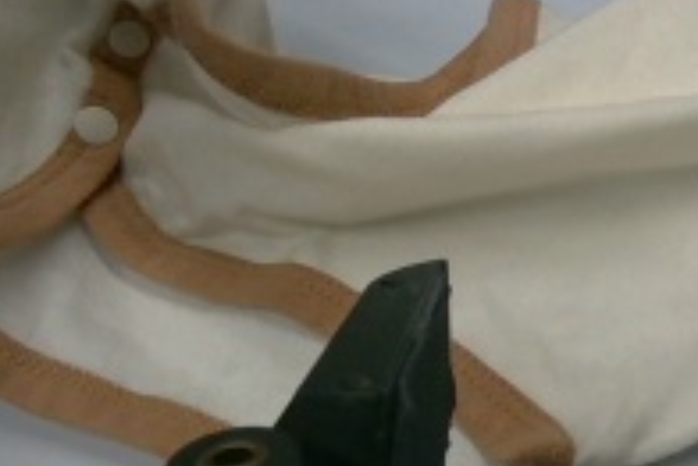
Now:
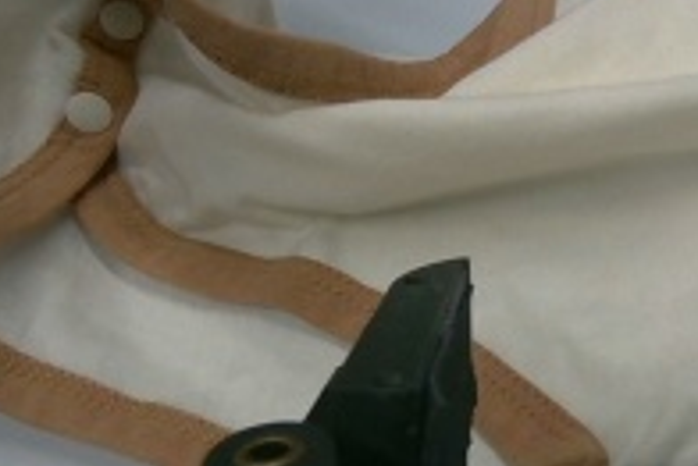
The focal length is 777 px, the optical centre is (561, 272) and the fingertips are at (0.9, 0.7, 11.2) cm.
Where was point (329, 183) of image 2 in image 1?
[322, 194]
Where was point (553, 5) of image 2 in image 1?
[534, 32]
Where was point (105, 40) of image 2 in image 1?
[112, 58]
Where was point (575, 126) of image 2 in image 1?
[551, 144]
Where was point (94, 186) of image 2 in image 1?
[100, 195]
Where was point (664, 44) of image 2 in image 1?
[634, 69]
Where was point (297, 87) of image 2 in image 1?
[294, 105]
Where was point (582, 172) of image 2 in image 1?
[558, 186]
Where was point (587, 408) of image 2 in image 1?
[557, 403]
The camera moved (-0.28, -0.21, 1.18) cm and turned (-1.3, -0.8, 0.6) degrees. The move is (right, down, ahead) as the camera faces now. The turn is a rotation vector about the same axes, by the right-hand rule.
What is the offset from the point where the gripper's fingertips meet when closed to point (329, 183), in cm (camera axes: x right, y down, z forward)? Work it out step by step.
Match in image 1: (322, 194)
Lens distortion: small
With the camera's turn undone = (322, 194) rotated by (1.3, 0.8, -0.6) degrees = (332, 179)
Shift in y = 179 − 183 = -4 px, too small to triangulate
Estimated depth ≈ 15.3 cm
Right of the camera = (x − centre x) × depth / focal length = (329 − 561) × 15.3 / 777 = -4.6 cm
Down from the camera = (y − centre y) × depth / focal length = (183 − 272) × 15.3 / 777 = -1.8 cm
Offset = (right, down, depth) − fingertips = (-4.6, -1.8, 15.3) − (0.9, 0.7, 11.2) = (-5.5, -2.5, 4.1) cm
Between the fingers? no
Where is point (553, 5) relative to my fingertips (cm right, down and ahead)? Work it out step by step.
Match in image 1: (534, 32)
Lens distortion: small
With the camera's turn undone = (534, 32) rotated by (1.3, 0.8, -0.6) degrees = (542, 13)
Shift in x = 542 − 553 = -11 px
Pixels from centre = 542 − 561 = -19 px
Depth = (focal length × move right − pixels from centre × move ahead) / shift = (777 × (-0.28) − (-19) × 1.18) / (-11) = (-217.56 − (-22.42)) / (-11) = -195.14 / (-11) = 17.7 cm
Right of the camera = (x − centre x) × depth / focal length = (553 − 561) × 17.7 / 777 = -0.2 cm
Down from the camera = (y − centre y) × depth / focal length = (5 − 272) × 17.7 / 777 = -6.1 cm
Offset = (right, down, depth) − fingertips = (-0.2, -6.1, 17.7) − (0.9, 0.7, 11.2) = (-1.1, -6.8, 6.5) cm
Between the fingers? no
